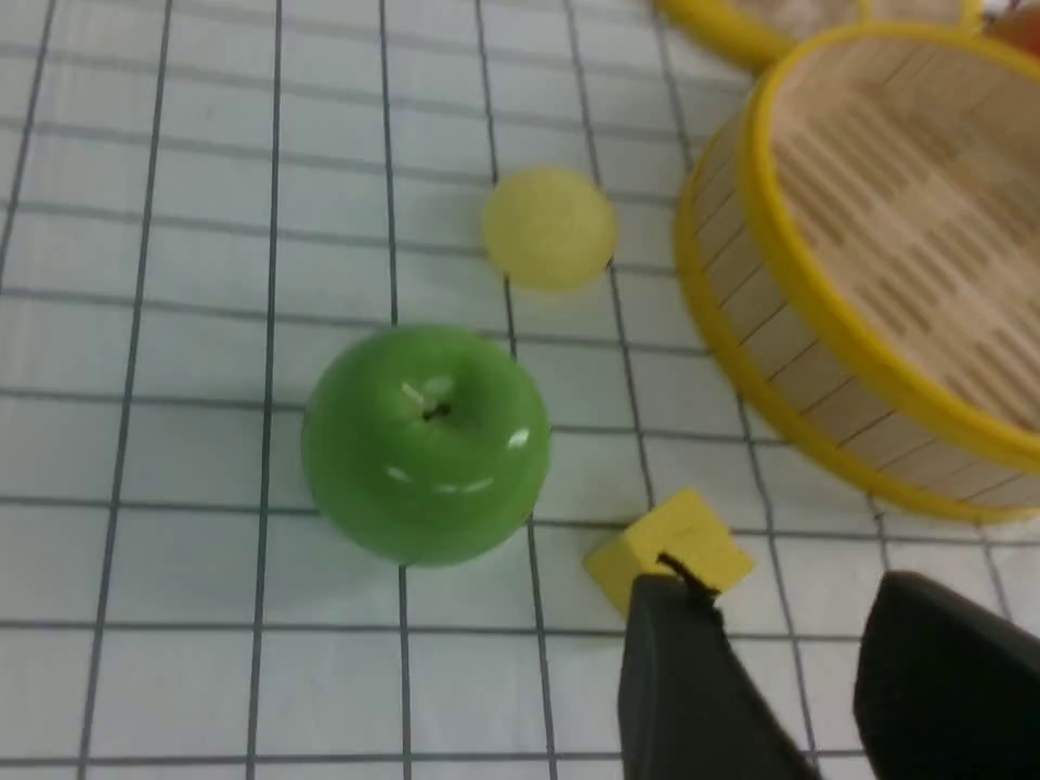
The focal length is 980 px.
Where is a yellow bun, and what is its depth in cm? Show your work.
Location: (549, 226)
Edges: (482, 230), (615, 230)
Size in pixels = 615 − 482 = 133 px
Physical size ≈ 5.3 cm
Distance from the camera = focal length × physical size / size in pixels = 980 × 5.3 / 133 = 39.1 cm
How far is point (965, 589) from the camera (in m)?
0.38
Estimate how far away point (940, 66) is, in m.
0.45
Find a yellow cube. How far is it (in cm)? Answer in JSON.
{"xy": [680, 536], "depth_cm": 32.5}
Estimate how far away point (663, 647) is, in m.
0.10
